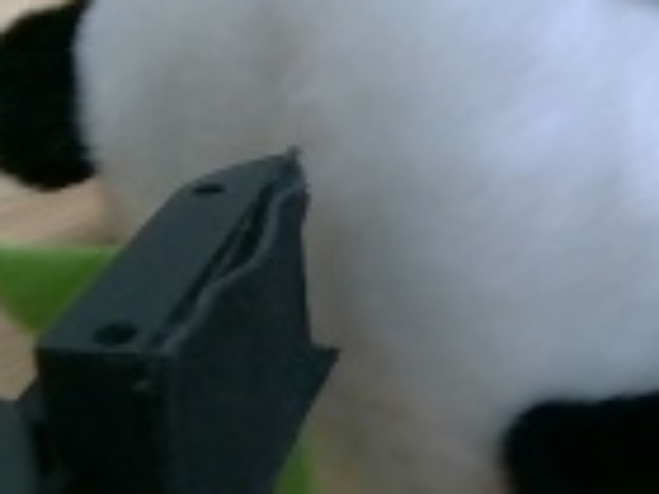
Distance (the spot at pixel (303, 143), the spot at pixel (162, 138)) (inches): 1.1
the spot at pixel (336, 96) distance from viewpoint (inches): 4.6
distance camera to the spot at pixel (223, 143) (inches): 5.2
